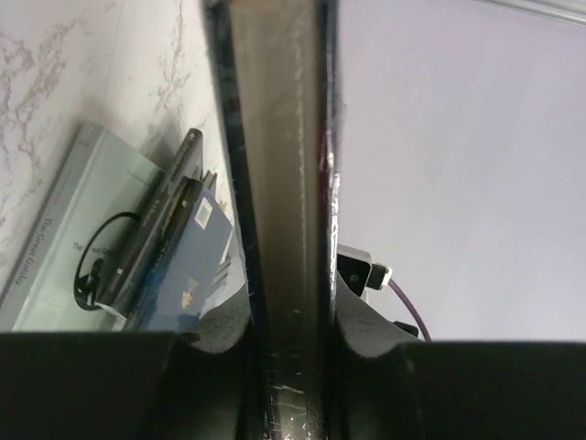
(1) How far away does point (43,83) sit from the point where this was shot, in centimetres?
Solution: It's roughly 24.7cm from the lens.
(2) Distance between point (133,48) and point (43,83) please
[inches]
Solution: Close to 4.0in.
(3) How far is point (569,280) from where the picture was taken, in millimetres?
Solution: It's 800mm away.
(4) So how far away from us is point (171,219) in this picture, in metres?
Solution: I'd estimate 0.410m.
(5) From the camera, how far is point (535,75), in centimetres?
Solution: About 74.1cm from the camera.
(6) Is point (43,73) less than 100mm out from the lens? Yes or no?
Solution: No
